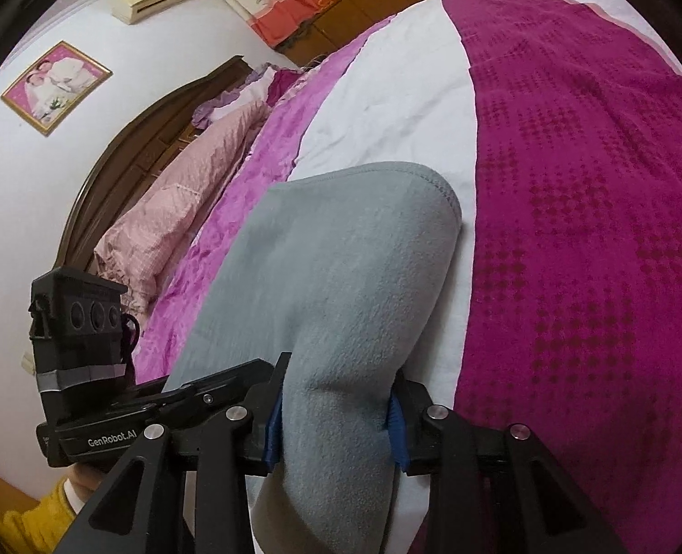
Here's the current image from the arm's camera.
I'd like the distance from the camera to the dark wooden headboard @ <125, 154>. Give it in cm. 100.9 centimetres
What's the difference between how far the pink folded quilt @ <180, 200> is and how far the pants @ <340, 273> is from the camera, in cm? 56.8 centimetres
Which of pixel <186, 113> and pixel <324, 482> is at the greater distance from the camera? pixel <186, 113>
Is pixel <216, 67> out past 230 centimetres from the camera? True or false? false
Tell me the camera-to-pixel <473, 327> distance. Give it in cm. 8.9 centimetres
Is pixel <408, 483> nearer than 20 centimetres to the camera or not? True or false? true
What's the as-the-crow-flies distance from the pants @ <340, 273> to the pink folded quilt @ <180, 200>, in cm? 75.1 centimetres
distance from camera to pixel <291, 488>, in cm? 6.8 centimetres
